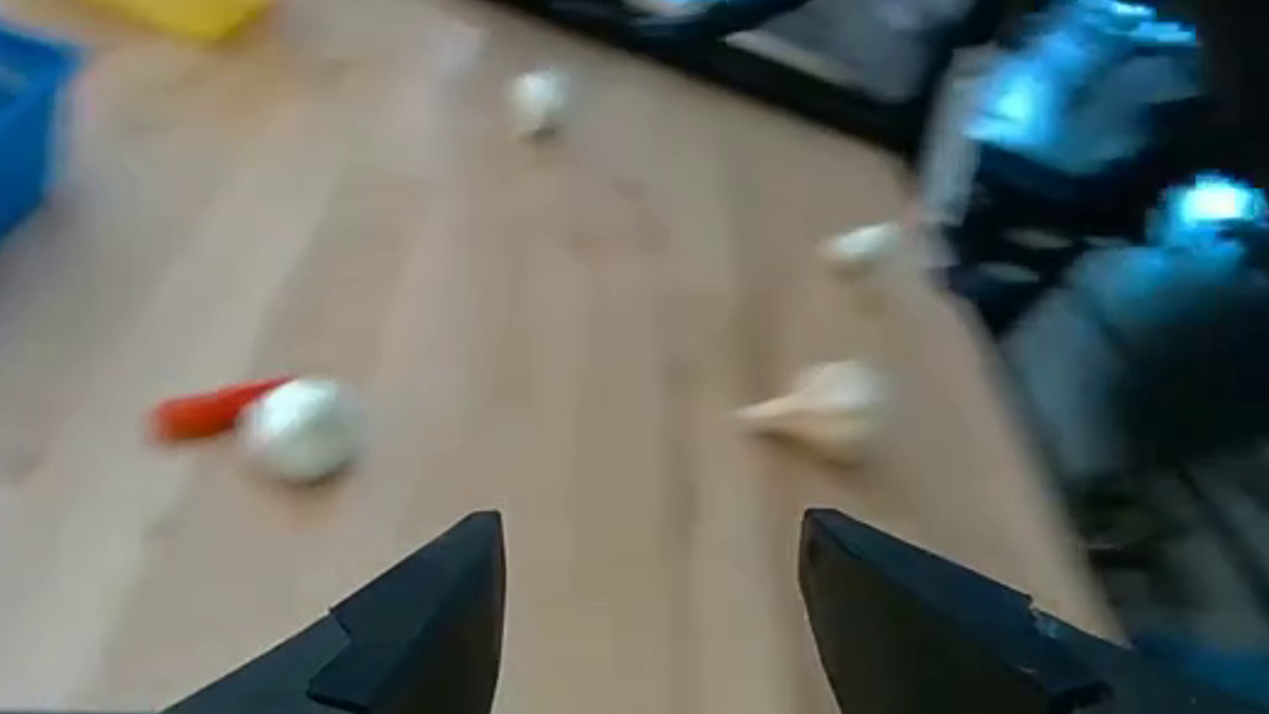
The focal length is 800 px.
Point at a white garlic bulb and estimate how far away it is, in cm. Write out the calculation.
Pixel: (301, 434)
Edge pixels: (300, 380), (300, 480)
Size in pixels = 480 - 380 = 100 px
Physical size: about 3.6 cm
Distance = focal length * physical size / size in pixels = 800 * 3.6 / 100 = 28.8 cm
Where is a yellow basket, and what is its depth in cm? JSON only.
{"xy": [209, 18], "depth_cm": 45.1}
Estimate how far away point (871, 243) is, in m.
0.529
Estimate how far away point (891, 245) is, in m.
0.586
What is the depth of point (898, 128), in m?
0.702
